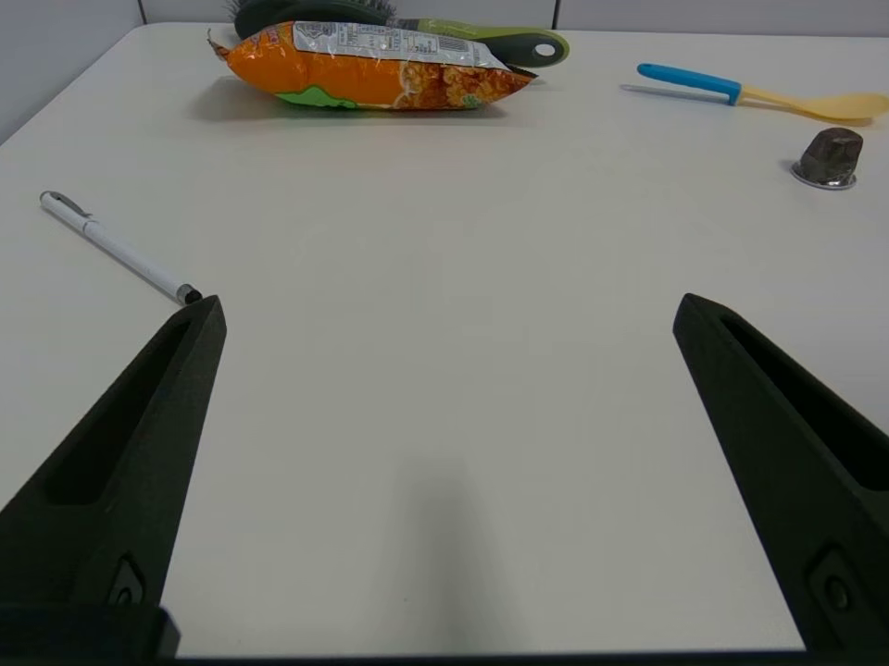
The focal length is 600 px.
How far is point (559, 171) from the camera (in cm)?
37.3
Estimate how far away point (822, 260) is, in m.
0.305
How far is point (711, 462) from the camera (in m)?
0.212
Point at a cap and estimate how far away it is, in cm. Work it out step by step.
Location: (827, 159)
Opposite edges: (820, 187), (832, 127)
Apparent size = sqrt((832 - 820)**2 + (187 - 127)**2) = 61 px
Physical size ~ 3.5 cm
Depth = focal length * physical size / apparent size = 600 * 3.5 / 61 = 34.4 cm
